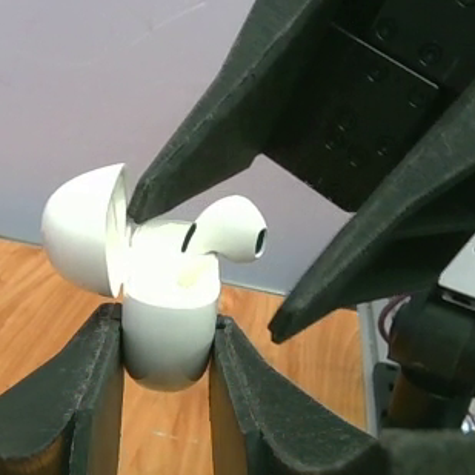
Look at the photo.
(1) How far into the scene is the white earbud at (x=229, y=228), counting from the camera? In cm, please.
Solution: 13.7cm from the camera.
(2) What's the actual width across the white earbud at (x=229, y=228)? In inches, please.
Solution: It measures about 0.6in.
